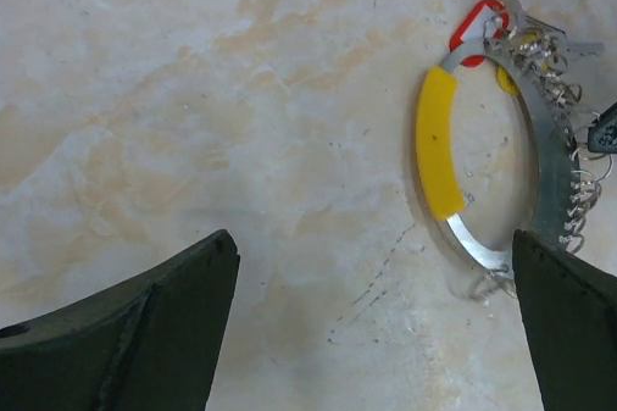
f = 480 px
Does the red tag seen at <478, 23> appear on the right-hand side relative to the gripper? Yes.
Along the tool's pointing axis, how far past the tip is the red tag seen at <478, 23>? About 161 mm.
